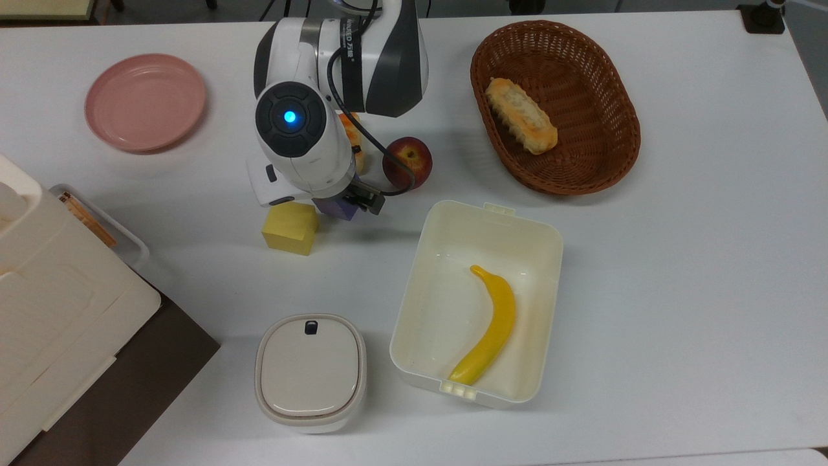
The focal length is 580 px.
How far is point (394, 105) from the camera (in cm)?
61.7
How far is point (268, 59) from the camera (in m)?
0.600
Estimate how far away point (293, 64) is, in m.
0.574
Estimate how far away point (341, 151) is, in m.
0.609
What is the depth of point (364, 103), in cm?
62.1
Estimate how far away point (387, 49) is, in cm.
58.9
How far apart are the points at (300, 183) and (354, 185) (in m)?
0.133
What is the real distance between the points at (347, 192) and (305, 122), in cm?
22.2
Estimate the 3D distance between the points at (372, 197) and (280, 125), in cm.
25.4
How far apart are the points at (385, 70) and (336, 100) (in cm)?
6.5
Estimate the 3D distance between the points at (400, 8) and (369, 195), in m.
0.265
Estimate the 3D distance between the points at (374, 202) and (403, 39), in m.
0.263
